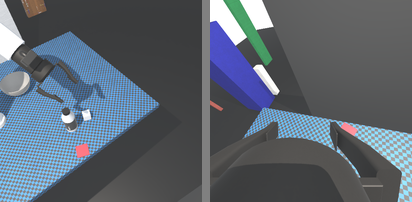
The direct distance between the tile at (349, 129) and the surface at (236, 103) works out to 218.0 cm.
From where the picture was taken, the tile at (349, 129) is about 36.7 cm away.
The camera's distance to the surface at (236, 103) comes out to 193.8 cm.
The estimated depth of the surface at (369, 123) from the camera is 101.1 cm.
